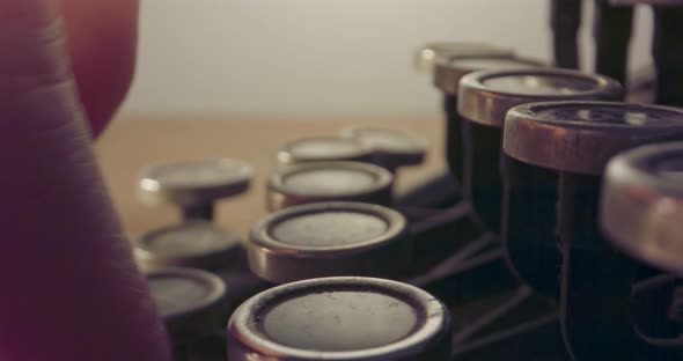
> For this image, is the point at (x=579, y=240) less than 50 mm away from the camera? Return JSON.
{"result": false}
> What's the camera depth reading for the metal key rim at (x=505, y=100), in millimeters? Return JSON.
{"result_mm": 102}
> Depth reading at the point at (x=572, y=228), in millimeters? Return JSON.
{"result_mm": 95}
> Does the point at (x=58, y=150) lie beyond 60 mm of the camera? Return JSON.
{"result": true}
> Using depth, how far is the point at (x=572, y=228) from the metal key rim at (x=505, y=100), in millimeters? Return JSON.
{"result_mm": 13}
